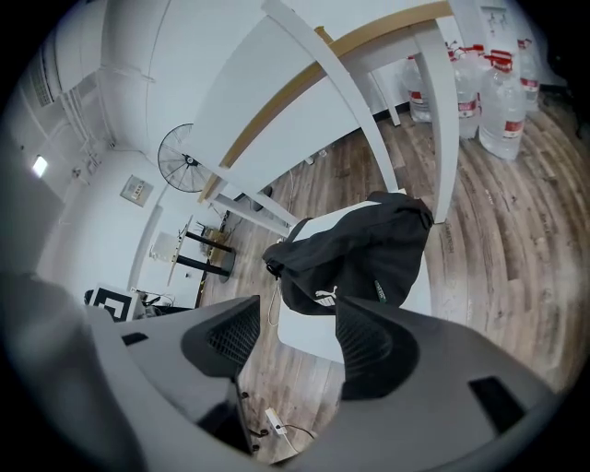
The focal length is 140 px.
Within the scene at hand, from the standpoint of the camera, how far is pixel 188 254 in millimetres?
2628

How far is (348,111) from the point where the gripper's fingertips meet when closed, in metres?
0.286

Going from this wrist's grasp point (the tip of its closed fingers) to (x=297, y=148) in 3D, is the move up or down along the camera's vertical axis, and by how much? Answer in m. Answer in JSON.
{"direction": "up", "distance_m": 0.225}

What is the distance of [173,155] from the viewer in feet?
4.073

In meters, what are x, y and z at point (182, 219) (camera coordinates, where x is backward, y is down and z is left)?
(-2.657, -0.239, 2.536)

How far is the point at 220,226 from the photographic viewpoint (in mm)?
3288

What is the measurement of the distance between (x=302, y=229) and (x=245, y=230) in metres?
1.872

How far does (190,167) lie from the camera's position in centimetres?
142.8

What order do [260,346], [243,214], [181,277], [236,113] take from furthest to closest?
[181,277] > [260,346] > [243,214] > [236,113]

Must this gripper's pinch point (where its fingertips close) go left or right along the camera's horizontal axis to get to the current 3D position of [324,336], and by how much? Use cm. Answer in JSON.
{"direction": "right", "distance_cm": 8.2}

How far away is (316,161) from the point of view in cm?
145.8

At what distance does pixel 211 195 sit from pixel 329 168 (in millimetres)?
1058

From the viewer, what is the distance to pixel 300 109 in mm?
200

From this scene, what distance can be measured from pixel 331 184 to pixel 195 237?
2081mm

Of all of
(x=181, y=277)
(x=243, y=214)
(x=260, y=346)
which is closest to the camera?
(x=243, y=214)

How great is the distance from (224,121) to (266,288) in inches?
51.55

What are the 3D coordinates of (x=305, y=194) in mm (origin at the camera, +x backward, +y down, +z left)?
(-1374, -365, -105)

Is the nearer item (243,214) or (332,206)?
(243,214)

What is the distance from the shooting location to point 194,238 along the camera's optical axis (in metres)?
1.919

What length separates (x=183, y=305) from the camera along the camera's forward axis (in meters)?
2.448

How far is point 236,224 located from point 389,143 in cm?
263.4

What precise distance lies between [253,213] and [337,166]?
34.10 inches

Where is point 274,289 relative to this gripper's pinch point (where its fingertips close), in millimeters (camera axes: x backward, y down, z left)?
(-1090, 471, 179)

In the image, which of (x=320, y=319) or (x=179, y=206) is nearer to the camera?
(x=320, y=319)

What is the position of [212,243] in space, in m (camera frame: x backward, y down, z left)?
(-2.150, 0.223, 1.380)

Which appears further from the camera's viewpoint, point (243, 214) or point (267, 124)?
point (243, 214)

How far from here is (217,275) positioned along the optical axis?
2410mm
